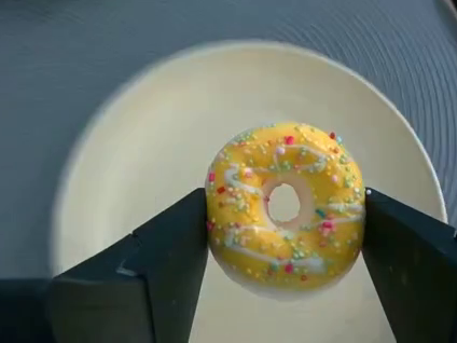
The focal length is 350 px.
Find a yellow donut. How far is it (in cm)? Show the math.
Location: (293, 256)
Endpoints: (285, 123), (285, 290)
Apparent span = 290 - 123 = 167 px
True span ~ 4.5 cm
Distance from the camera = focal length * true span / apparent span = 350 * 4.5 / 167 = 9.4 cm
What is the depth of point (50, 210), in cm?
19.0
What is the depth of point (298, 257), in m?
0.089
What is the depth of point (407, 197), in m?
0.206
